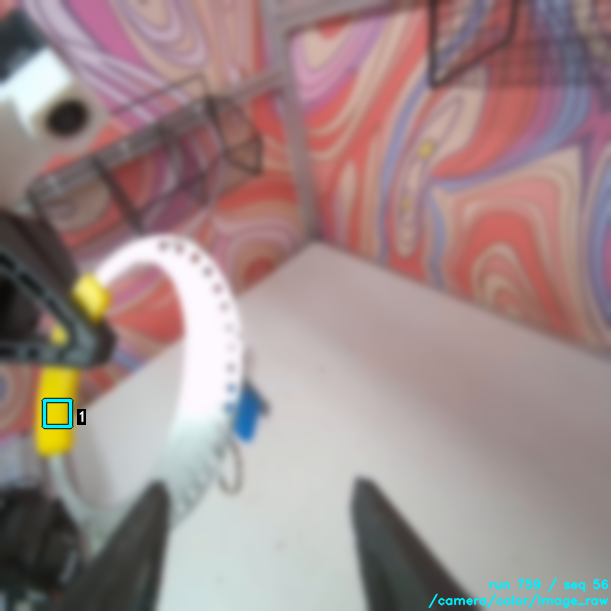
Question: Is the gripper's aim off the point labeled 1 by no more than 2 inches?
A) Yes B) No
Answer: B

